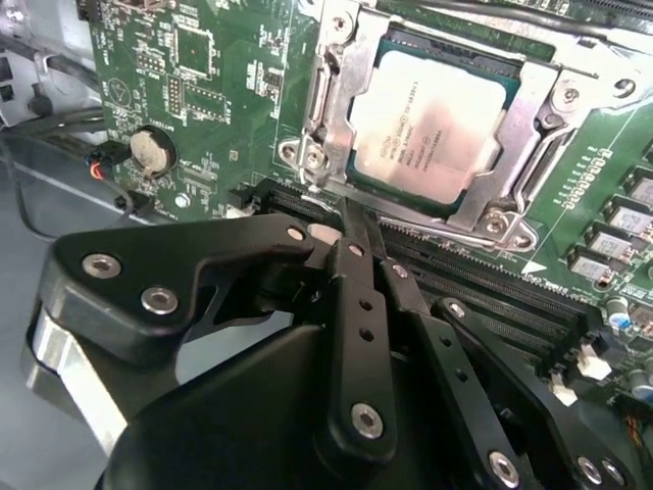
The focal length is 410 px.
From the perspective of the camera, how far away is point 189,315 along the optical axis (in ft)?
0.230

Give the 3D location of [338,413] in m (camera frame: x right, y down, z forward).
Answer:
(0.002, 0.026, 0.062)

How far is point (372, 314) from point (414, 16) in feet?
0.287

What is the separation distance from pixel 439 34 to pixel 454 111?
23 mm

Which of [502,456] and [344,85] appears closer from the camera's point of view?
[502,456]

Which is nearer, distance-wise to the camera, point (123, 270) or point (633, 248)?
point (123, 270)

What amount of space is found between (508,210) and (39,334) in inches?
5.34

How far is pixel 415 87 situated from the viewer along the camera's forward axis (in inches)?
4.90

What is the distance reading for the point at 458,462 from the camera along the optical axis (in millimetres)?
68

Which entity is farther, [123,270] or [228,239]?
[228,239]

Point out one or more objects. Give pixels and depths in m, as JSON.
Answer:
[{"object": "cpu", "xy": [429, 127], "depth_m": 0.129}, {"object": "green motherboard", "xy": [195, 71], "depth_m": 0.160}]

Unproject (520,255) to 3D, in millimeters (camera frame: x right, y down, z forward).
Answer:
(74, 5, 151)

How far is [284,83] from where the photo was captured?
14.8cm

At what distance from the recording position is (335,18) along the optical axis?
0.410ft

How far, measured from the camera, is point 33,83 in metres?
0.216

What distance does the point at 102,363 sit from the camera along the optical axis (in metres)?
0.065

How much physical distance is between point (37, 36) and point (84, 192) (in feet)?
0.256

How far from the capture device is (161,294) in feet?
0.233
